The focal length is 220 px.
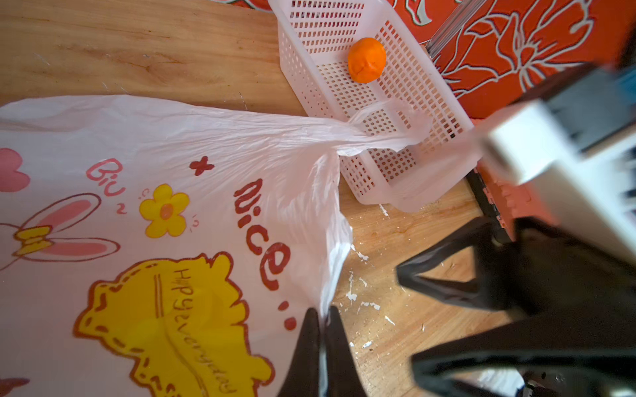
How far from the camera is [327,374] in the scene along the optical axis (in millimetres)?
65

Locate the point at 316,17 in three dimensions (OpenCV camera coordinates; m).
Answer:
(-0.008, -0.280, 0.381)

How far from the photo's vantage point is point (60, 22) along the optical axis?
27.8cm

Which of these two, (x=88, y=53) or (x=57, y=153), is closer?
(x=57, y=153)

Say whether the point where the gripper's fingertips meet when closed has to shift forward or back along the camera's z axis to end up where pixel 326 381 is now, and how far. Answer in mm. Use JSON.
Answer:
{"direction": "back", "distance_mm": 29}

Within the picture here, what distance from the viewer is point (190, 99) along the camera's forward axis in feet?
1.022

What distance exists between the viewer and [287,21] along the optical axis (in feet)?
0.968

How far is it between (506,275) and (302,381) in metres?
0.174

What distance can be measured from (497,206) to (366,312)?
0.363m

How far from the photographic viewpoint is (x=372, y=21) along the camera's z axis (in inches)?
17.88

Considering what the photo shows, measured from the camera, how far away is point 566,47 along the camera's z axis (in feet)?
1.560

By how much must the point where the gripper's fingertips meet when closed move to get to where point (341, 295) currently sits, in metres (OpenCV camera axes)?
(0.027, 0.079, 0.204)

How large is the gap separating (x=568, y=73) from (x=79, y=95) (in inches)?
16.80

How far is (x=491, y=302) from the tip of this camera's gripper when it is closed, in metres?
0.141

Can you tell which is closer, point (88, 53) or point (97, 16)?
point (88, 53)

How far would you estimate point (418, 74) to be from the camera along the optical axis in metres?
0.433

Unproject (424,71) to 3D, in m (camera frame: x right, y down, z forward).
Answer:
(0.196, -0.215, 0.426)

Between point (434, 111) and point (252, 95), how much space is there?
0.338 metres

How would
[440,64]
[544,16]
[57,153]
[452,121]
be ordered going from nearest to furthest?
1. [57,153]
2. [452,121]
3. [544,16]
4. [440,64]

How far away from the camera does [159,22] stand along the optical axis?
335mm

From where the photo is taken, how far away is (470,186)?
19.85 inches

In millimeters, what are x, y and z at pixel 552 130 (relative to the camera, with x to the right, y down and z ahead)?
(101, -25, 97)

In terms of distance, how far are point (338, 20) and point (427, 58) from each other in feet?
0.587

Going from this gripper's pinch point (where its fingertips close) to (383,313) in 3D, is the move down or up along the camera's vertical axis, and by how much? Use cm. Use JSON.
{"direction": "down", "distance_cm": 11.0}

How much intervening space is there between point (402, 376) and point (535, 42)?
0.714 m

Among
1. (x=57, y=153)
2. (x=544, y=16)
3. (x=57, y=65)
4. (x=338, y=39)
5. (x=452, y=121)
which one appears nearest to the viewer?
(x=57, y=153)

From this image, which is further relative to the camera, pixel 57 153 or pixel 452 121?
pixel 452 121
